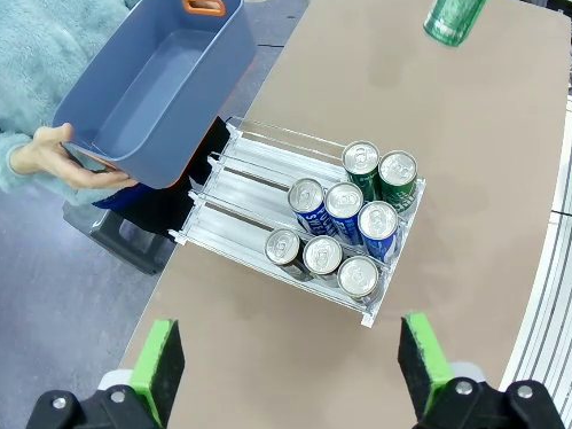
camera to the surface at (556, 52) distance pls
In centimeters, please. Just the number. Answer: 67
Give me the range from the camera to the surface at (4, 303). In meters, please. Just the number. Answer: 1.94
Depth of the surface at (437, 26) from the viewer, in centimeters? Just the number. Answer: 39
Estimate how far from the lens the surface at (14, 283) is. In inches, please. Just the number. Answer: 77
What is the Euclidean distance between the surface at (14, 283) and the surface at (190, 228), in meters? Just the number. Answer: 1.87
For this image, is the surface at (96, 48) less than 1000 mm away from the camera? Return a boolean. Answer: True
